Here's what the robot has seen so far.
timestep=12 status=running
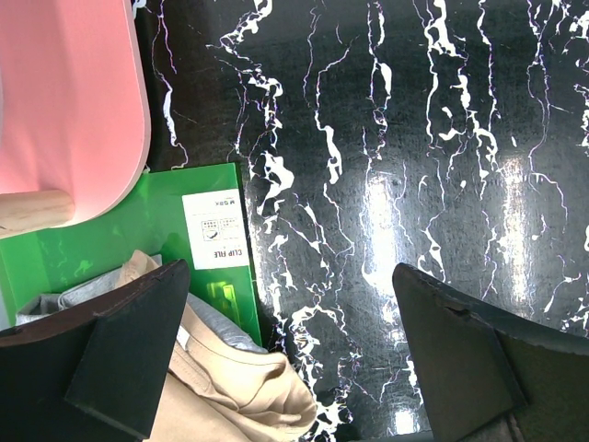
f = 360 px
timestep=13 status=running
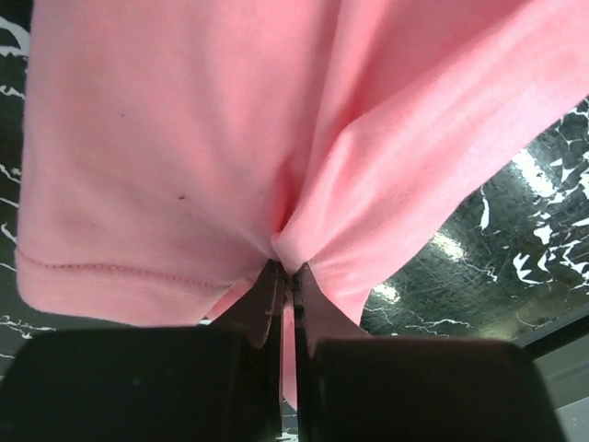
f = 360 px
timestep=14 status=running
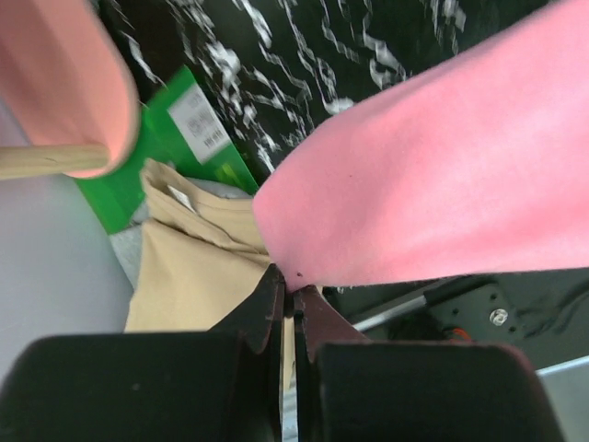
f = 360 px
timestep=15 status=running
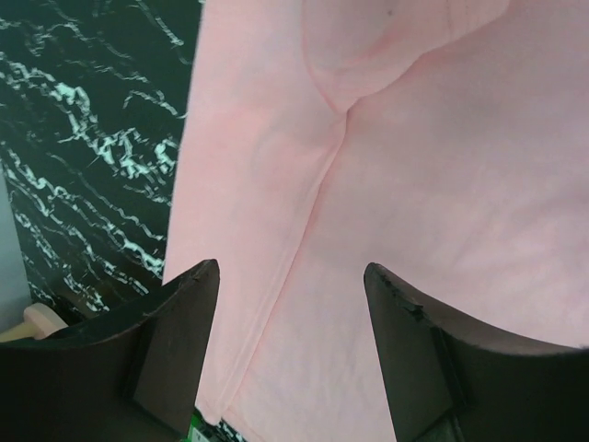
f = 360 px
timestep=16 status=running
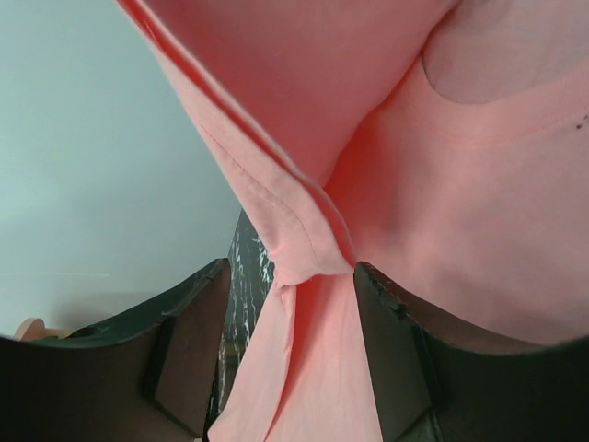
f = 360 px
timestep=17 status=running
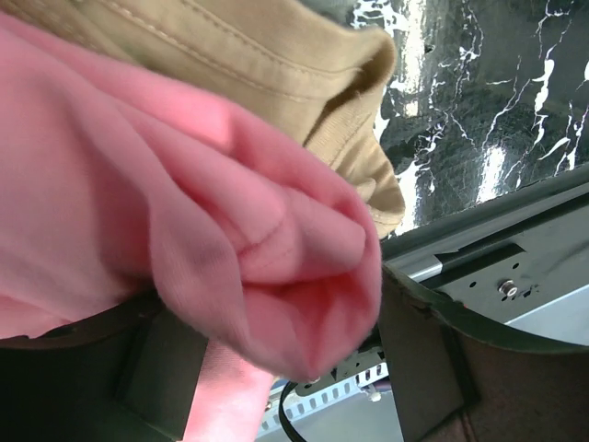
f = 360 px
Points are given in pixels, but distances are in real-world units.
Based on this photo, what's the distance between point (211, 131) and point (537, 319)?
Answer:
roughly 0.41 m
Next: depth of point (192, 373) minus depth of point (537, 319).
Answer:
roughly -0.25 m
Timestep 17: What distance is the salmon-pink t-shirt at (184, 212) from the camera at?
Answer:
roughly 0.08 m
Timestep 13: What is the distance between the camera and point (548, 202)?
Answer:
roughly 0.15 m
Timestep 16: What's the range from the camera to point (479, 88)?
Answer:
roughly 0.16 m
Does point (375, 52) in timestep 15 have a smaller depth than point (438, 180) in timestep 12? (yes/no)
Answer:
yes
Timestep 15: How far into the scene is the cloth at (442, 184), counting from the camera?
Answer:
roughly 0.18 m
